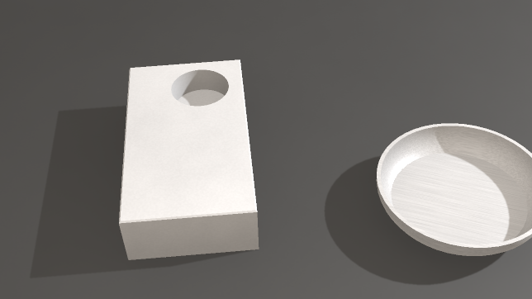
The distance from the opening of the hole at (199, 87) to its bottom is 10 mm.
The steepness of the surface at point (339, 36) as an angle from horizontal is 0°.
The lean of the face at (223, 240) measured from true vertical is 0°.
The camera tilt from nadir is 46°.
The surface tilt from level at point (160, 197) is 0°.
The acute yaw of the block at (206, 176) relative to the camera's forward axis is 4°.
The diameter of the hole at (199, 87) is 23 mm.
